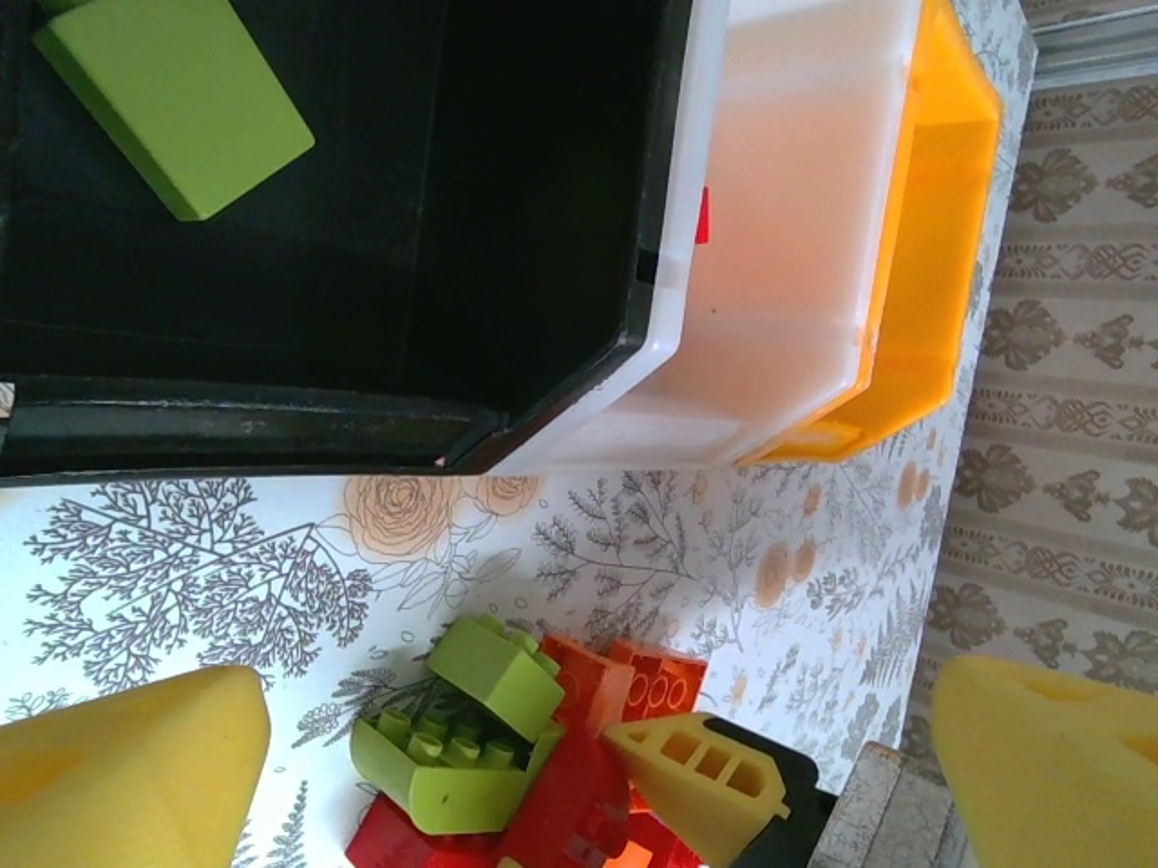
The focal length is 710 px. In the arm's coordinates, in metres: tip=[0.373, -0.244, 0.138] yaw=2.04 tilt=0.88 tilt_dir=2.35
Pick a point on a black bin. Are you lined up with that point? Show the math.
Black bin: at (360, 431)
Where the gripper would land if lowered straight down: (227, 510)
Offset right in the image ≈ 0.014 m
Offset up in the image ≈ 0.023 m
Image right, in the arm's axes = (cos(yaw), sin(yaw)) = (cos(2.04), sin(2.04)) = (-0.452, 0.892)
Image up, in the arm's axes = (-sin(yaw), cos(yaw)) = (-0.892, -0.452)
Move = offset right · image right + offset up · image up = 0.014 · (-0.452, 0.892) + 0.023 · (-0.892, -0.452) = (-0.027, 0.002) m
New position = tip + move = (0.373, -0.244) + (-0.027, 0.002) = (0.346, -0.242) m
Distance to move = √((-0.027)² + 0.002²) = 0.027 m
Lined up (within 0.02 m)? 0.027 ≥ 0.02, so no
